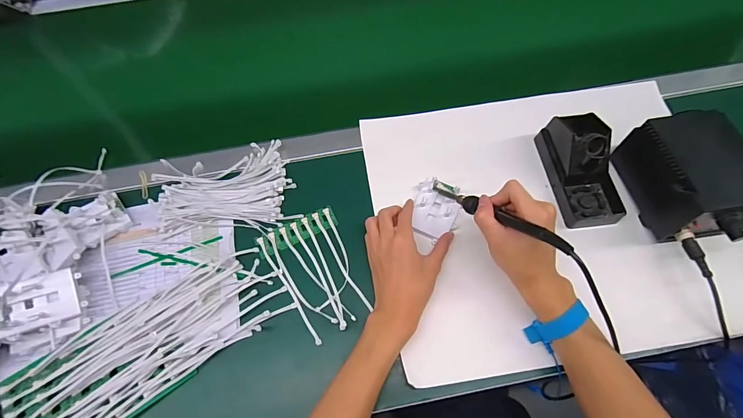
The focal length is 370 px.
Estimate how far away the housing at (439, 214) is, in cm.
49.8
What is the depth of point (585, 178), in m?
0.469
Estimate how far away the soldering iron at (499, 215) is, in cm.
42.1
